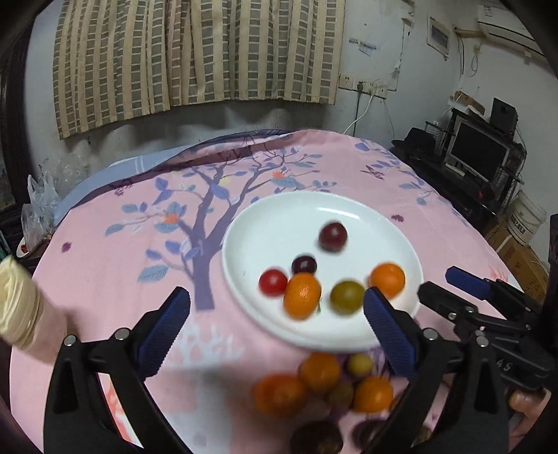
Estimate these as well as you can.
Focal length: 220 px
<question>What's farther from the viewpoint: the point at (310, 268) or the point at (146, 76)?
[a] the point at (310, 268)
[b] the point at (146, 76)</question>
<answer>[b] the point at (146, 76)</answer>
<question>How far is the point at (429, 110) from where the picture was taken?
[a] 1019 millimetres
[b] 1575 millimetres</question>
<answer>[a] 1019 millimetres</answer>
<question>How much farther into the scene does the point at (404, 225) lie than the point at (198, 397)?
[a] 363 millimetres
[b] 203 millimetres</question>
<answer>[b] 203 millimetres</answer>
